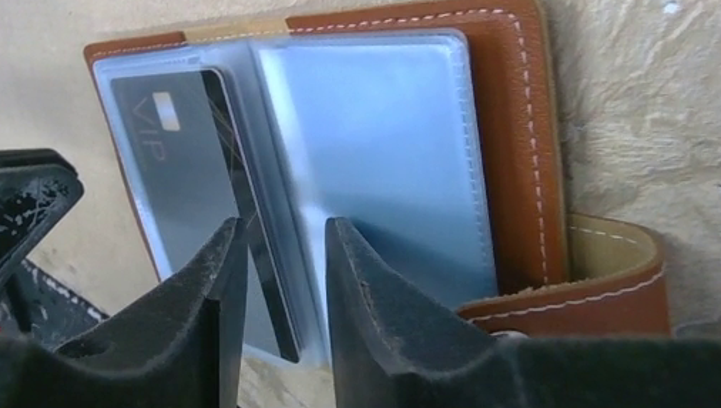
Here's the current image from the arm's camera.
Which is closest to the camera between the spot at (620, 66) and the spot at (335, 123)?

The spot at (620, 66)

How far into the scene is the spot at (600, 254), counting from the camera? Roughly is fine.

11 cm

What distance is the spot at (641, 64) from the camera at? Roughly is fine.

10 cm

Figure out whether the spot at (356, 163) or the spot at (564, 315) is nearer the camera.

The spot at (564, 315)

